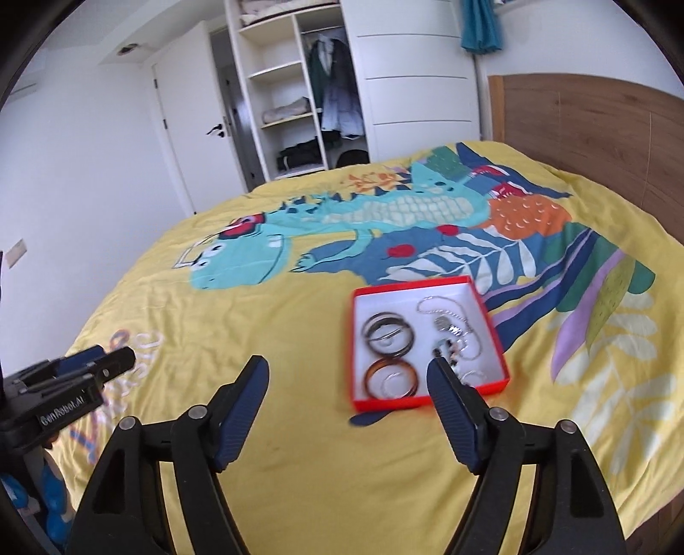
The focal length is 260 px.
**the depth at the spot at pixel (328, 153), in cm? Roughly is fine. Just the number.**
154

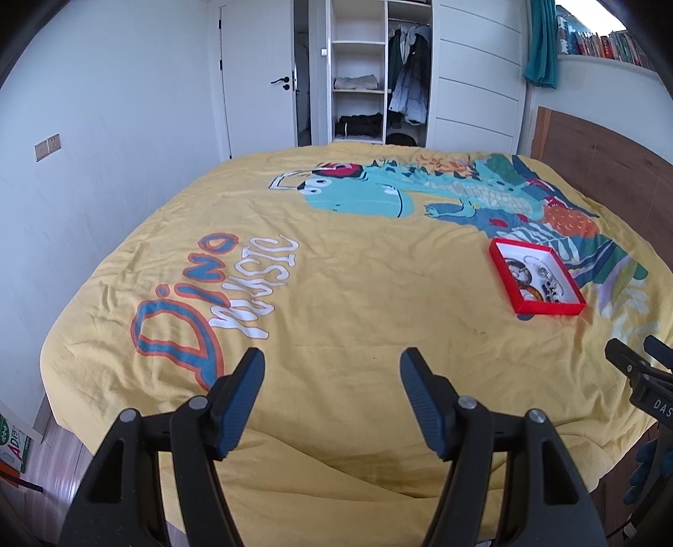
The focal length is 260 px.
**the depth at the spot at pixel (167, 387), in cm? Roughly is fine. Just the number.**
28

